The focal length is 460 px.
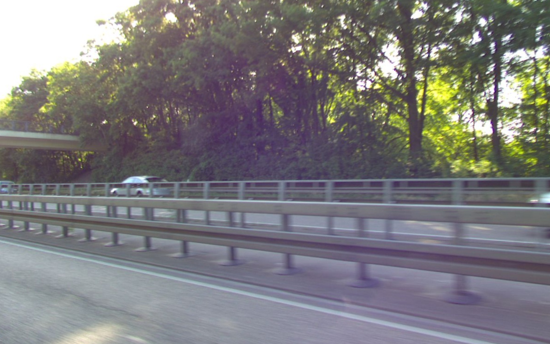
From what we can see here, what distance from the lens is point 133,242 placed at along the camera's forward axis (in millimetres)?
10887

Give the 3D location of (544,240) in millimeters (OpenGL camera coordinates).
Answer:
(4091, -1015, -6961)

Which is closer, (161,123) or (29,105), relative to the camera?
(161,123)

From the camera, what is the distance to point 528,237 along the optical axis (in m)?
8.88

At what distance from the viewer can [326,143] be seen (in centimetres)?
3344

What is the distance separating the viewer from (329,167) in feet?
91.6

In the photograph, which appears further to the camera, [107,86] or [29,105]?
[29,105]

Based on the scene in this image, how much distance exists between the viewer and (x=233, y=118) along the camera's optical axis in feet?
111

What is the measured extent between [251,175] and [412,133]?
444 inches

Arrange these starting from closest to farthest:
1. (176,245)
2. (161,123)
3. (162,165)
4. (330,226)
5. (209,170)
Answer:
1. (176,245)
2. (330,226)
3. (209,170)
4. (162,165)
5. (161,123)

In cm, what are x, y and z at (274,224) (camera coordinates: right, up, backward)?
(-2, -137, -1251)

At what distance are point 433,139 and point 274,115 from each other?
40.5 feet

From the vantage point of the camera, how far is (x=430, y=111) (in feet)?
109

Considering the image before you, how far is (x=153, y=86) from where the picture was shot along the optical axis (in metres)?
31.2

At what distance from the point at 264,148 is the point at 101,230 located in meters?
22.7

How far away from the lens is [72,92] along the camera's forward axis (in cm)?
4554

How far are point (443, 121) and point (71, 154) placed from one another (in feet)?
147

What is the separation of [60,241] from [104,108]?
32.8 metres

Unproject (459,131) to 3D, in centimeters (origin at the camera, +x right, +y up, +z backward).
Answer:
(1323, 281, -3291)

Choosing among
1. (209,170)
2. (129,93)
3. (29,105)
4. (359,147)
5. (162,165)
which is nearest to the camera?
(359,147)

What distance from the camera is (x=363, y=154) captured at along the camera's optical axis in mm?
28389

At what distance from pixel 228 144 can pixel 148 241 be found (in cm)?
2487

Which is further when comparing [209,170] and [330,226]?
[209,170]
